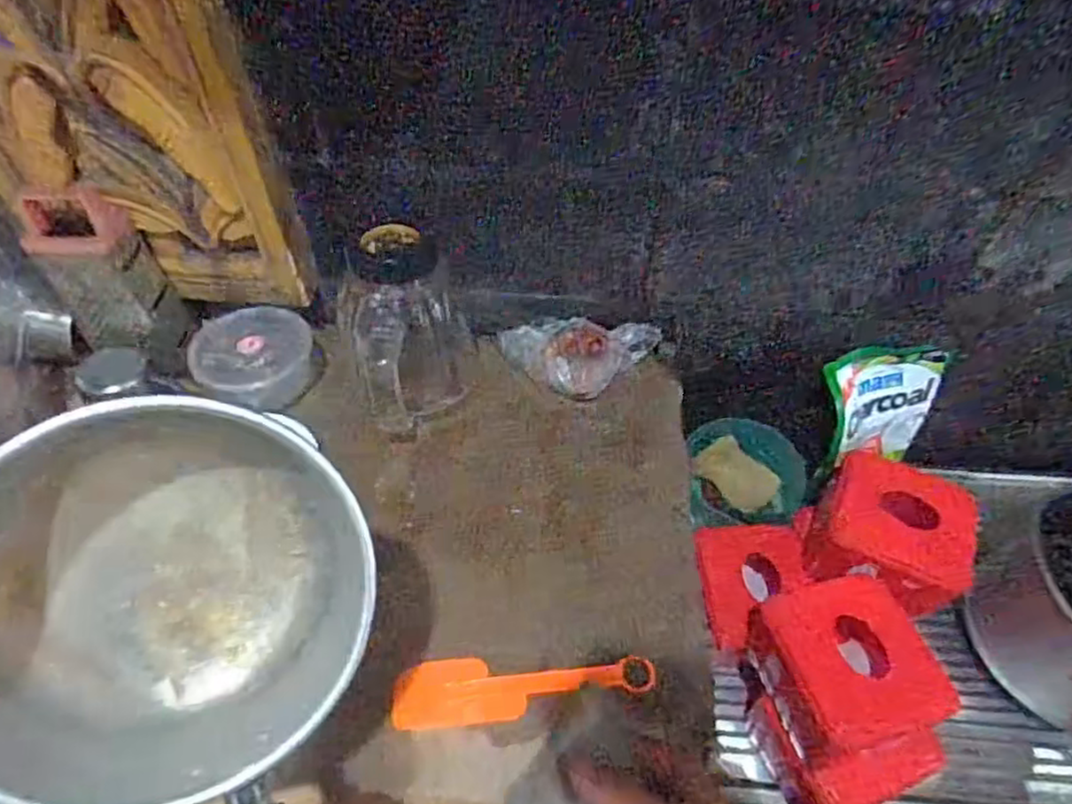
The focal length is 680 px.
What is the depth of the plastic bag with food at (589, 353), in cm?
71.7
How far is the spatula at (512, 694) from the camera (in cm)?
51.1
